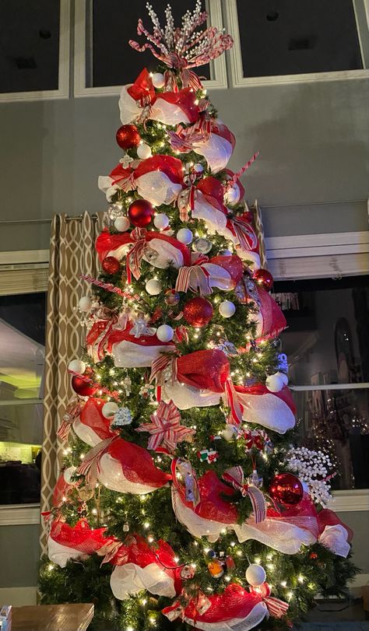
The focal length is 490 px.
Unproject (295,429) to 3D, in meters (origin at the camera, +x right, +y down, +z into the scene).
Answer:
(0.39, 0.40, 1.72)

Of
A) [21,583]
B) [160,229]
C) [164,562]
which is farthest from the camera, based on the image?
[21,583]

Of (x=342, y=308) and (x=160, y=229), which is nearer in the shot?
(x=160, y=229)

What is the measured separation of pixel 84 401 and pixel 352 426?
1.67 m

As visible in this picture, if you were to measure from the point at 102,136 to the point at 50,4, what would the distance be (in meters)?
1.14

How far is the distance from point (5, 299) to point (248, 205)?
1.59 meters

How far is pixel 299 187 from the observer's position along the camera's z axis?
9.78 ft

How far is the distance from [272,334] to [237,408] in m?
0.43

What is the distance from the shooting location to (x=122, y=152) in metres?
3.04

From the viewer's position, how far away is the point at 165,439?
1477 millimetres

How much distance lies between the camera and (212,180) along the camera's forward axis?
178 centimetres

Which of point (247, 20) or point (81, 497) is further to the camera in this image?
point (247, 20)

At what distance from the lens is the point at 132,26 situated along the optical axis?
3.30 m

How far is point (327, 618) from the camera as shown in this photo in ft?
7.72

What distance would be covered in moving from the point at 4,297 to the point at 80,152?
102 centimetres

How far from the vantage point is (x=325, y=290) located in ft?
9.81

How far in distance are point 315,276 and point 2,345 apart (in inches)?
76.1

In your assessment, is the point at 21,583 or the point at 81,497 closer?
the point at 81,497

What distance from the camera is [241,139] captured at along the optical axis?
9.94 feet

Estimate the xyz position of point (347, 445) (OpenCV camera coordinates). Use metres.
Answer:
(0.93, 0.74, 2.78)

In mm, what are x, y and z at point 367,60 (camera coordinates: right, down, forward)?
(1199, -1670, 3180)

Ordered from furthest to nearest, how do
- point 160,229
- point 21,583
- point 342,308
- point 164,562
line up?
point 342,308, point 21,583, point 160,229, point 164,562

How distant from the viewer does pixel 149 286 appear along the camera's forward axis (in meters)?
1.65
